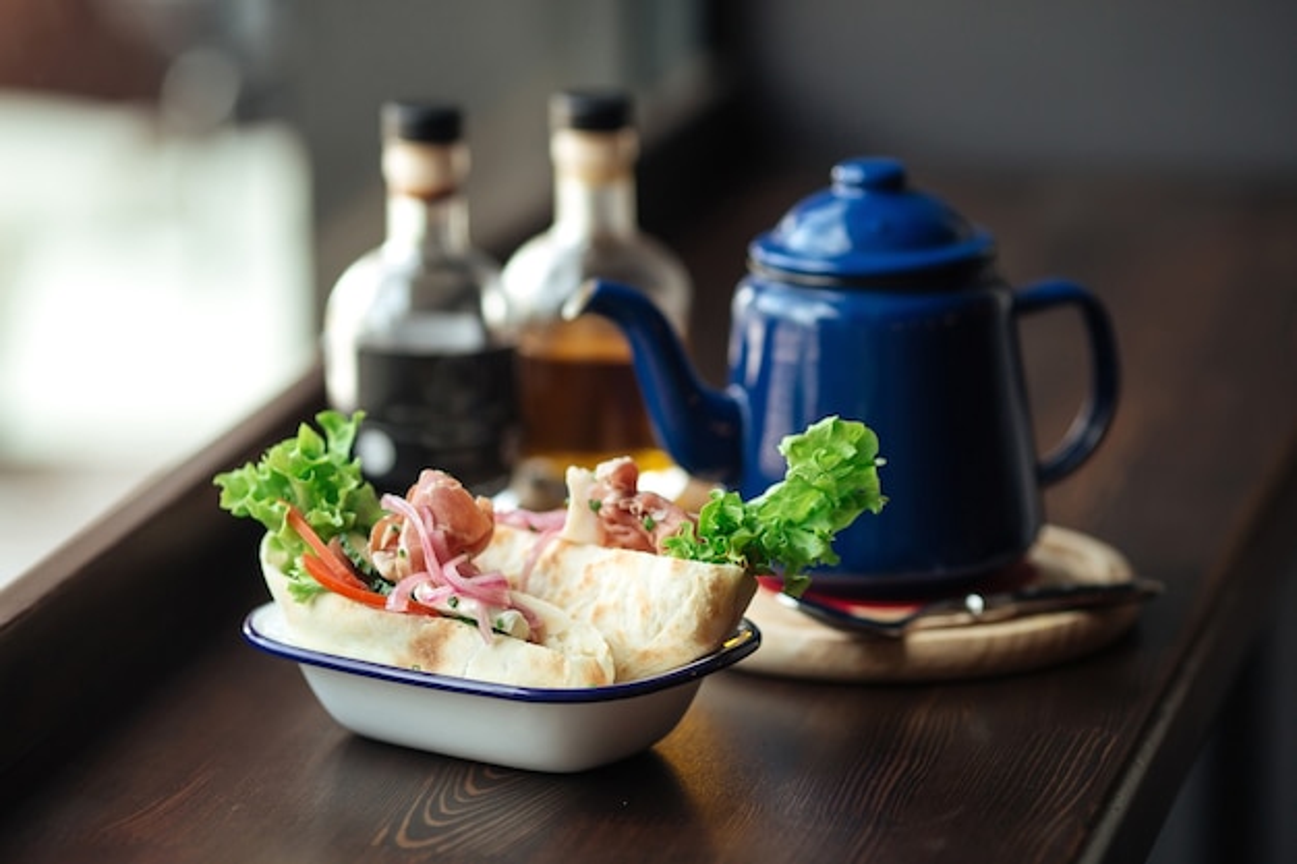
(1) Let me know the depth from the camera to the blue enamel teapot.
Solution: About 45.7 in.
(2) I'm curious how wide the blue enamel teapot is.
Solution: About 7.7 in.
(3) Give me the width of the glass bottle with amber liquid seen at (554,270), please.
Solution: About 3.2 in.
